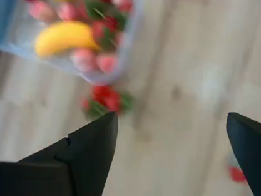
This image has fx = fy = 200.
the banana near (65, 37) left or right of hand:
Left.
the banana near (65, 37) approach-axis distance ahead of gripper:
6.9 inches.
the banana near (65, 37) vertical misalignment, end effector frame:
1.0 inches up.
